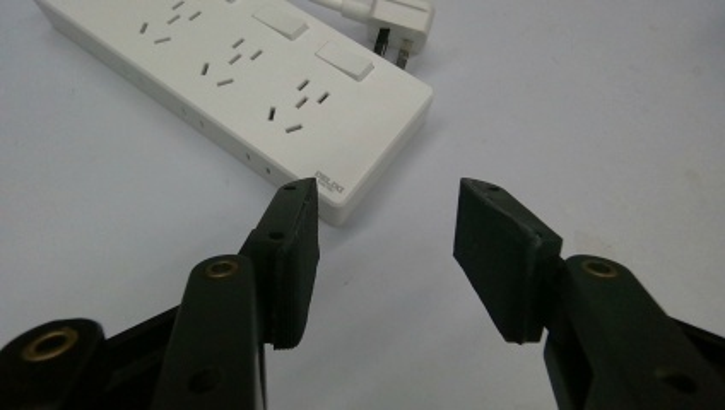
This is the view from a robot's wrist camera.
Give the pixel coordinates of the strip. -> (248, 77)
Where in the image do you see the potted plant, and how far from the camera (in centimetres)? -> I can't spot any potted plant.
